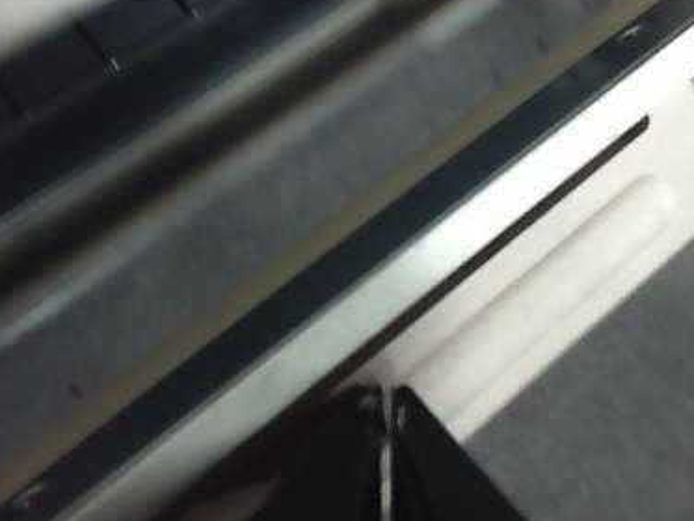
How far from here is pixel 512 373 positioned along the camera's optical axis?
0.419 ft

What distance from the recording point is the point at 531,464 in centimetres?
31.1

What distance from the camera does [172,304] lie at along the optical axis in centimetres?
28.0

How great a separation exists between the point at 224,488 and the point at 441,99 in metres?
0.219

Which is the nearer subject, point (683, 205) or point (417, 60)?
point (683, 205)

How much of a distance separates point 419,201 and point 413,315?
0.016 metres

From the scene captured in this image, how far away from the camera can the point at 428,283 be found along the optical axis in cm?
10.5

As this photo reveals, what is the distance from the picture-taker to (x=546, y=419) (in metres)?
0.313

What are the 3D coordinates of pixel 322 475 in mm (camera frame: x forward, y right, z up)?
(95, -3, -24)

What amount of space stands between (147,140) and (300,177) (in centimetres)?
5.5

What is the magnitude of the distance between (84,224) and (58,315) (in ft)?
0.100

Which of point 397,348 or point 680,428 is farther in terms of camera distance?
point 680,428

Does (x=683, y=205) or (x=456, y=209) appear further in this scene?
(x=683, y=205)

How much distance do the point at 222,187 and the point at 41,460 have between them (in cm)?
18.5

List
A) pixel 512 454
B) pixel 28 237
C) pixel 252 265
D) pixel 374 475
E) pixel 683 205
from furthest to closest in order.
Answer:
pixel 512 454 → pixel 252 265 → pixel 28 237 → pixel 683 205 → pixel 374 475

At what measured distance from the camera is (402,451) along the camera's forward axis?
0.100 meters

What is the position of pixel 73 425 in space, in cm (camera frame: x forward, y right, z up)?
(11.1, -3.5, -2.1)

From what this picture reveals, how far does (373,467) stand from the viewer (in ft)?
0.328

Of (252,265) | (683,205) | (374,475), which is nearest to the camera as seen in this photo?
(374,475)

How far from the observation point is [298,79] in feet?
0.897

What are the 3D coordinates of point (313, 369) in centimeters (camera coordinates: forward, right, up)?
(10.2, -0.4, -1.3)

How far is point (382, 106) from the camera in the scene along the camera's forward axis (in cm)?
29.5

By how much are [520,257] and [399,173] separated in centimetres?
2.3
